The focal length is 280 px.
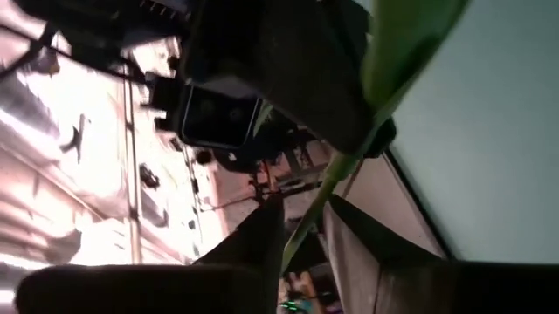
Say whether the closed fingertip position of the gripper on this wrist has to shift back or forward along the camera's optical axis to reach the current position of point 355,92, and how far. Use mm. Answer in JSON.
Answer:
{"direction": "back", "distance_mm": 32}

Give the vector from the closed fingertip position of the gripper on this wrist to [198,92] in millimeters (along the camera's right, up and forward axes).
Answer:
(-55, 56, 45)

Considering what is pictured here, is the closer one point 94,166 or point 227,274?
point 227,274

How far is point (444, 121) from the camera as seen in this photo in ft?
1.335

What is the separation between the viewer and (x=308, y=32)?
84 mm

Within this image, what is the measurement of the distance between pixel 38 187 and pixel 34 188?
33mm

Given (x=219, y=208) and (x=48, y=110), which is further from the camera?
(x=219, y=208)

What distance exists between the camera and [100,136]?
10.339 feet

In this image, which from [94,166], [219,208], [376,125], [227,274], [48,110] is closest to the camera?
[227,274]

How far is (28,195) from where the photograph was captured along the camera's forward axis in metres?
2.352

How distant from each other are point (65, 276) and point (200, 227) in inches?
170.21

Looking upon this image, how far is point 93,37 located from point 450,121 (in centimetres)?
42.3

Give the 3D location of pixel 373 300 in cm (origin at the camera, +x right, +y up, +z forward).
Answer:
(2.1, -3.2, 6.3)

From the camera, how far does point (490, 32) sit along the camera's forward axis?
302 mm

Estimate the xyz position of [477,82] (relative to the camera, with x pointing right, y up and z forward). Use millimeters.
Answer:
(234, 92, 335)

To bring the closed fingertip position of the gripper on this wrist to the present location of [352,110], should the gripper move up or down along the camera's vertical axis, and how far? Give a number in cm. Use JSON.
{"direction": "up", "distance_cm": 3.3}

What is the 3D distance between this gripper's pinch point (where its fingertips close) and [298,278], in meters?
3.153

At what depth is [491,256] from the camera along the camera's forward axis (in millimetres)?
389

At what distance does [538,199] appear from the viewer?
30.2 centimetres

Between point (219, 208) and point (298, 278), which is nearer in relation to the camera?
point (298, 278)

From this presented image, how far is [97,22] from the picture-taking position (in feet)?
0.366

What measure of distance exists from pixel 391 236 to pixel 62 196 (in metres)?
3.278

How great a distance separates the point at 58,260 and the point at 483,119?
3.132 meters

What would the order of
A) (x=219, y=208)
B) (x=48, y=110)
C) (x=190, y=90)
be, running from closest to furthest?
1. (x=190, y=90)
2. (x=48, y=110)
3. (x=219, y=208)

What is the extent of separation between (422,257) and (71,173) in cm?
339.3

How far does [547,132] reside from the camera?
0.904 feet

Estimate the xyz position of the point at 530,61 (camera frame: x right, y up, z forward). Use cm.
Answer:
(24.2, 9.5, 27.2)
